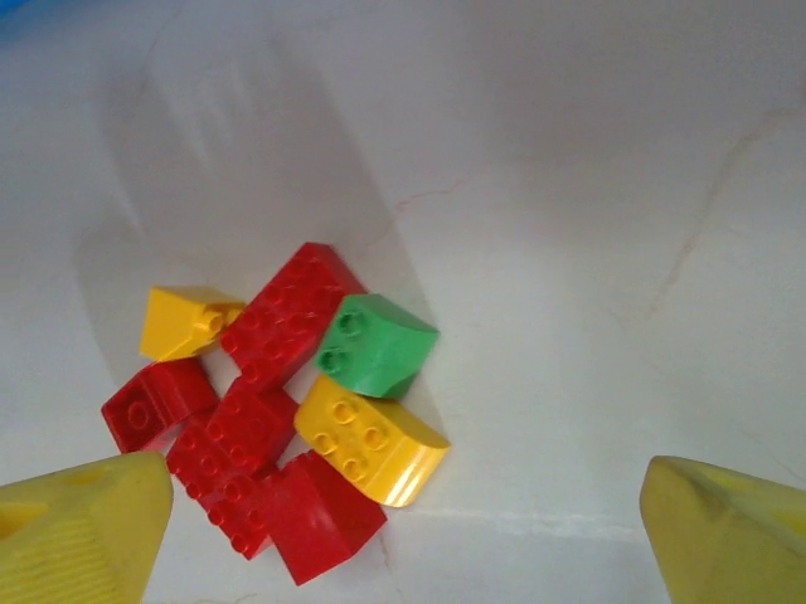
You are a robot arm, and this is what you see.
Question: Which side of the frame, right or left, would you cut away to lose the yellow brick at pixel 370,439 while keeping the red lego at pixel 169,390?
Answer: right

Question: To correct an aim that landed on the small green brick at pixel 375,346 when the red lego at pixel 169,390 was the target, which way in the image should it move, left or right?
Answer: left

